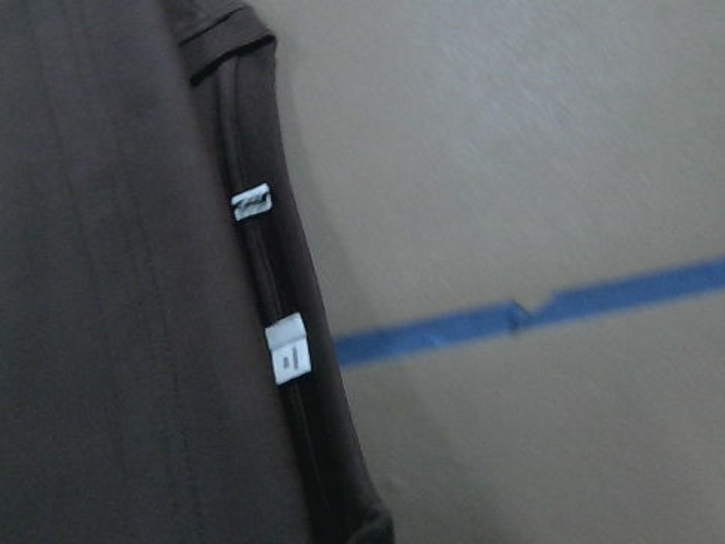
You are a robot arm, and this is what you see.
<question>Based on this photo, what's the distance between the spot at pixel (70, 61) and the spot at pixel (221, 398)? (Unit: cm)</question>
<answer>14.4</answer>
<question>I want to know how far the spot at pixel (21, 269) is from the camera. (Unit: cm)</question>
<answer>23.6</answer>
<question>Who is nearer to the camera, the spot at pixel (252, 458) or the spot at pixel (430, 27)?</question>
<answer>spot at pixel (252, 458)</answer>
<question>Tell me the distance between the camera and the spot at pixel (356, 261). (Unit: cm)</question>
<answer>22.5</answer>
